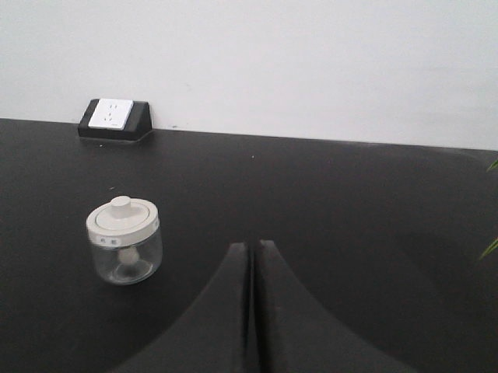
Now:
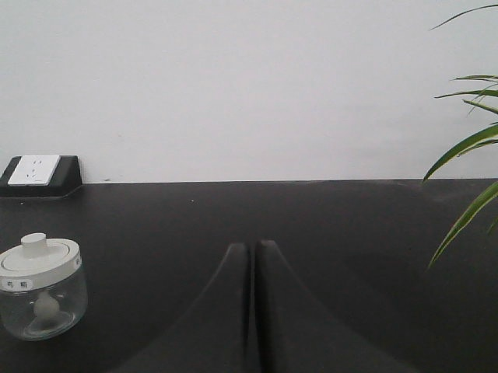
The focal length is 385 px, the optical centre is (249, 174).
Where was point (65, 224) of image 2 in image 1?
[140, 171]
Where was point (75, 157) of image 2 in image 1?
[146, 103]
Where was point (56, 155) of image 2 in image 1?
[129, 101]
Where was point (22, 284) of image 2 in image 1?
[112, 241]
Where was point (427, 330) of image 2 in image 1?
[471, 321]
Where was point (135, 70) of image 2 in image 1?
[205, 20]
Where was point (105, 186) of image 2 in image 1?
[173, 132]
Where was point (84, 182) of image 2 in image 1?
[154, 127]
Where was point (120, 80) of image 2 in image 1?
[190, 30]
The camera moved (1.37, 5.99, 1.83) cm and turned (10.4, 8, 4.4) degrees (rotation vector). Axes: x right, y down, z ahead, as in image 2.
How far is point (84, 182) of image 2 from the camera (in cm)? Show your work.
Match in image 1: (154, 127)
Lens distortion: small
With the camera's turn undone = (154, 127) rotated by (-10.4, -8, -4.4) degrees = (94, 207)
Shift in y = 207 - 182 = 25 px
Pixels from centre = 207 - 174 = 33 px
Depth = (focal length * move down - pixels from centre * move ahead) / shift = (385 * 5.99 - 33 * 1.83) / 25 = (2306.15 - 60.39) / 25 = 2245.76 / 25 = 89.8 cm
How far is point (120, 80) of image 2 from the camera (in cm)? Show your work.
Match in image 1: (190, 30)
Lens distortion: small
With the camera's turn undone = (190, 30) rotated by (-10.4, -8, -4.4) degrees = (129, 109)
Shift in y = 109 - 80 = 29 px
Pixels from centre = 109 - 174 = -65 px
Depth = (focal length * move down - pixels from centre * move ahead) / shift = (385 * 5.99 - (-65) * 1.83) / 29 = (2306.15 - (-118.95)) / 29 = 2425.1 / 29 = 83.6 cm
